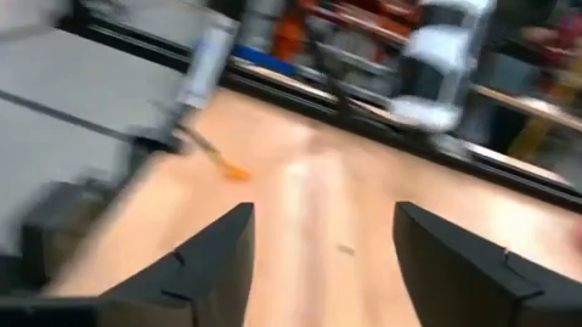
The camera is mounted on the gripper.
Question: Which is the more distant of the point at 463,167 and the point at 197,165? Format: JSON
Answer: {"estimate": "point at 463,167"}

Question: How far back from the point at 413,297 is the point at 145,236 along the optical axis (inches)? Format: JSON
Answer: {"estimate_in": 8.4}

Question: how much deeper in the frame is the point at 516,184 than the point at 126,263
(in inches) Format: JSON
Answer: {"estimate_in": 15.5}

